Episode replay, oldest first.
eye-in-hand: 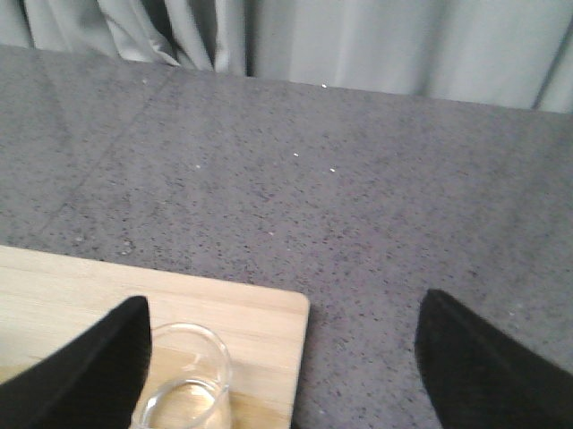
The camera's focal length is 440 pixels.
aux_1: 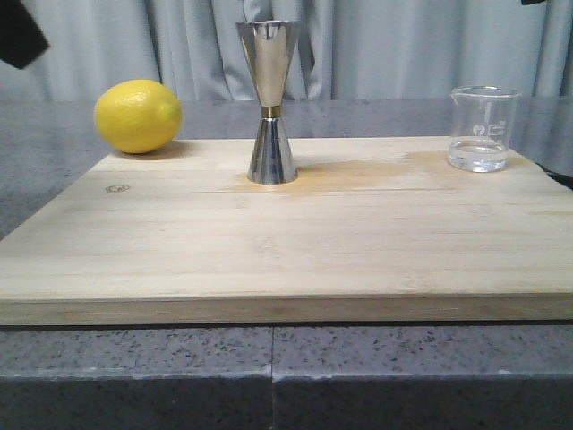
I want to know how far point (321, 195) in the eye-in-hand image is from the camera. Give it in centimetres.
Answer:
38.8 centimetres
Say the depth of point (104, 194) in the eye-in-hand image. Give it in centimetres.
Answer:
37.7 centimetres
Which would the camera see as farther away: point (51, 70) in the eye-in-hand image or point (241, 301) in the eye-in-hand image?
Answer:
point (51, 70) in the eye-in-hand image
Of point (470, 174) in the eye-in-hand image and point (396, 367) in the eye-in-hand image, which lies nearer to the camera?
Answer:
point (396, 367) in the eye-in-hand image
